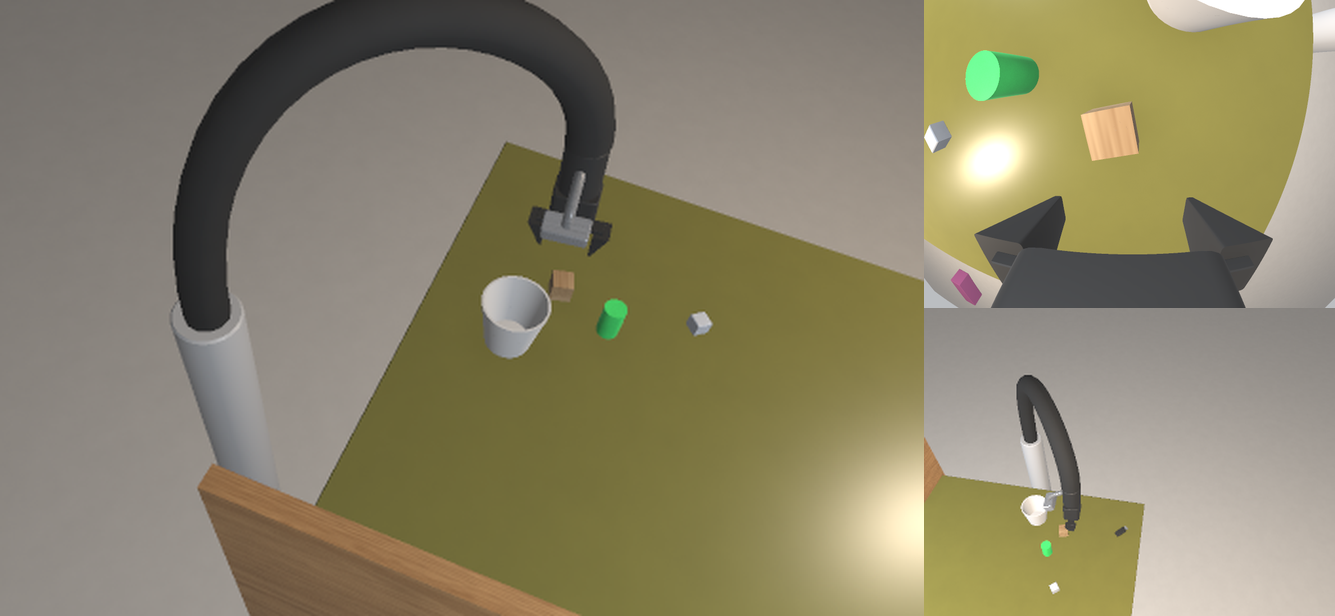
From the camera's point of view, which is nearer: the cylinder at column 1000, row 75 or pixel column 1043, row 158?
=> The cylinder at column 1000, row 75.
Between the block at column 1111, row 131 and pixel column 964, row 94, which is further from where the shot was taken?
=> Pixel column 964, row 94.
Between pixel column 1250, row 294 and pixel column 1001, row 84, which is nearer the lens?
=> Pixel column 1001, row 84.
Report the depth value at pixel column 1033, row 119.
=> 14.7cm.
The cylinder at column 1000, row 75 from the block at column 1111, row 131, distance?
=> 7.3cm.
